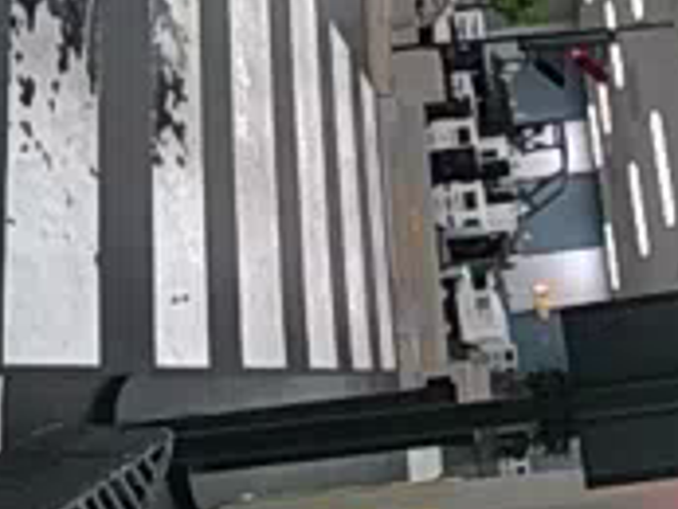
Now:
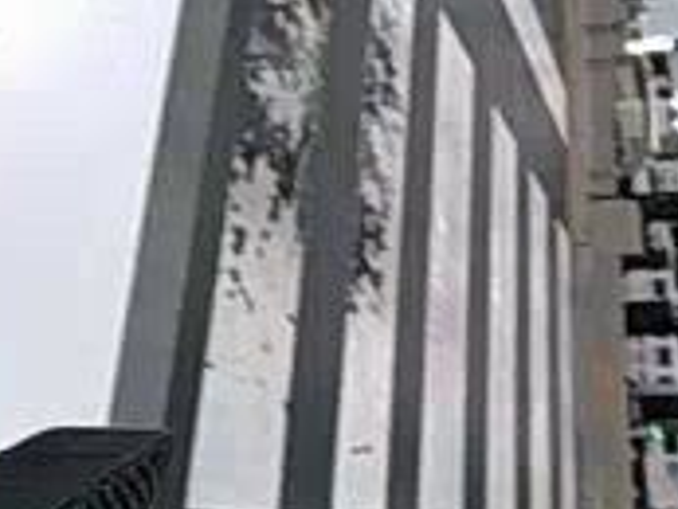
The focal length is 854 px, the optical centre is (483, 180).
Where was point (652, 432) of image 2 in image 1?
[461, 272]
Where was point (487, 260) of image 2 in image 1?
[292, 111]
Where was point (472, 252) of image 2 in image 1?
[276, 103]
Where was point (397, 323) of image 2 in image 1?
[205, 175]
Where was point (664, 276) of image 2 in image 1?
[467, 124]
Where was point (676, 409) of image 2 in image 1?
[482, 249]
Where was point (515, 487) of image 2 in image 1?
[334, 327]
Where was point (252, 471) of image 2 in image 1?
[68, 324]
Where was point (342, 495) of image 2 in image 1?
[164, 342]
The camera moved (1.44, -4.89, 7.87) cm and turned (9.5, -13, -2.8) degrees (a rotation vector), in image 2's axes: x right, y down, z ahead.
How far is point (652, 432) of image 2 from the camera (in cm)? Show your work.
Match in image 1: (461, 272)
Lens distortion: small
Without the rotation = (461, 272) rotated by (-9.5, 13, 2.8) degrees = (652, 427)
Disparity in y = 427 - 432 = -5 px, too small to triangulate
Estimated depth ≈ 907.2 cm
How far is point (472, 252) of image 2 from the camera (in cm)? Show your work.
Match in image 1: (276, 103)
Lens distortion: small
Without the rotation = (276, 103) rotated by (-9.5, 13, 2.8) degrees = (475, 241)
Disparity in y = 241 - 252 = -11 px
Pixels from centre = 241 - 180 = 61 px
Depth = (focal length * move down - pixels from centre * move ahead) / disparity = (854 * (-4.89) - 61 * 7.87) / (-11) = (-4176.06 - 480.07) / (-11) = -4656.13 / (-11) = 423.3 cm
